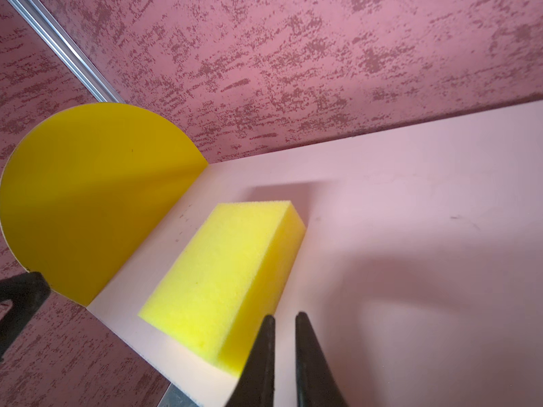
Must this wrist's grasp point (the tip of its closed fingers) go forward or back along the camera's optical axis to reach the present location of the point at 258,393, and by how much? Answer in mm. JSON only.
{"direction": "back", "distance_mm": 35}

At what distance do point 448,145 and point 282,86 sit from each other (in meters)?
0.227

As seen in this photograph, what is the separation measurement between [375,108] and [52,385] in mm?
757

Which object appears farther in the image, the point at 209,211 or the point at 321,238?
the point at 209,211

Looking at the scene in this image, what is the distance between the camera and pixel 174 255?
0.706ft

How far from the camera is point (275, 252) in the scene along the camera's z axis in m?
0.128

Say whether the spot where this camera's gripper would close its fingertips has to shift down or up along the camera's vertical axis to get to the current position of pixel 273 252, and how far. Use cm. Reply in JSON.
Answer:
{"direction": "up", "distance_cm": 2.3}

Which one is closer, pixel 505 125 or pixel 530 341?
pixel 530 341

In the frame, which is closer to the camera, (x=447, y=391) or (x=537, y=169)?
(x=447, y=391)

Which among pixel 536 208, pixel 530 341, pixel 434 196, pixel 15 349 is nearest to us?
pixel 530 341

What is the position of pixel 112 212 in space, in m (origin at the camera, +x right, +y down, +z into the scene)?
(-0.163, 0.008, 0.245)

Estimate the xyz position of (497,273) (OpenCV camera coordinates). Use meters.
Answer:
(0.088, 0.025, 0.086)

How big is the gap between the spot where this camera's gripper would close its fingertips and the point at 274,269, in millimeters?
34

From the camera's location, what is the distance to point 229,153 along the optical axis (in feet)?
1.583

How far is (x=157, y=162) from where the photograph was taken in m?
0.280

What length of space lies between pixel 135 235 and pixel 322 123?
26.9 centimetres

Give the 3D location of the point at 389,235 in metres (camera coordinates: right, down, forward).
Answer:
(0.063, 0.016, 0.120)

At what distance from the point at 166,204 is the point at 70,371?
0.496 meters

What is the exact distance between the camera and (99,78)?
51.5 cm

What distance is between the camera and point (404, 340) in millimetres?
88

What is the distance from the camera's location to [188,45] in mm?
337

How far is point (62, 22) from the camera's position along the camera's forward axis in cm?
45.2

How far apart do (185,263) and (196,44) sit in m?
0.313

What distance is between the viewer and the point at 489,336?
0.076m

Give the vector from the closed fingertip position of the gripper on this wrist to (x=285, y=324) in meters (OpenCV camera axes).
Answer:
(0.004, 0.009, 0.022)

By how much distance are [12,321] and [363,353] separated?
6.93 inches

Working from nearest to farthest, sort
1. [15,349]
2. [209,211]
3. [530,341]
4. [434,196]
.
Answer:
[530,341], [434,196], [209,211], [15,349]
